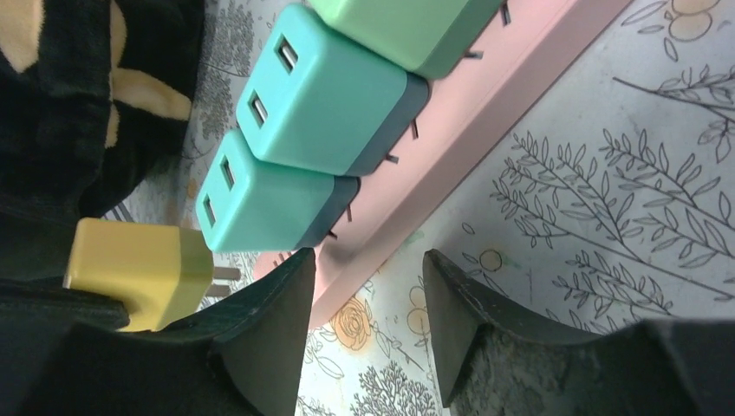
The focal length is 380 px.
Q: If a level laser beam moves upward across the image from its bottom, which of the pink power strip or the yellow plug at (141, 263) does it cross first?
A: the yellow plug
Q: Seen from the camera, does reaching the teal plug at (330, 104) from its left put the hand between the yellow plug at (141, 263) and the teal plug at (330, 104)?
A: yes
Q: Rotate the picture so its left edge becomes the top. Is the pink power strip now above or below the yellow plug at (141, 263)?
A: below
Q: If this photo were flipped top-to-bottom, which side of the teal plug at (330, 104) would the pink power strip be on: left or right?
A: right
